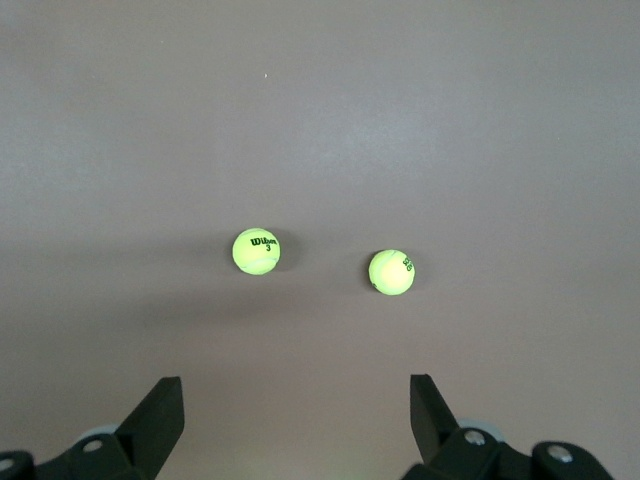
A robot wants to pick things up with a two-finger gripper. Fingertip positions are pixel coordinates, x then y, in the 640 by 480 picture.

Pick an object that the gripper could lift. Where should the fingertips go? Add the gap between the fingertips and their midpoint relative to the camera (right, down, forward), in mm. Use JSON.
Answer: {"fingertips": [[233, 231], [281, 268]], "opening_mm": 88, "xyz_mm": [-95, 12, 568]}

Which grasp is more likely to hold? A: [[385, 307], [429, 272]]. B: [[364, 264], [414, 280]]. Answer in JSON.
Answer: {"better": "B", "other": "slips"}

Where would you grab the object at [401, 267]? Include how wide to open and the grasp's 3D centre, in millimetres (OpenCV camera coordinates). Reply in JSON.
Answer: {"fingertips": [[368, 289], [411, 251]], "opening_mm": 85, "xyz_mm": [101, 44, 581]}

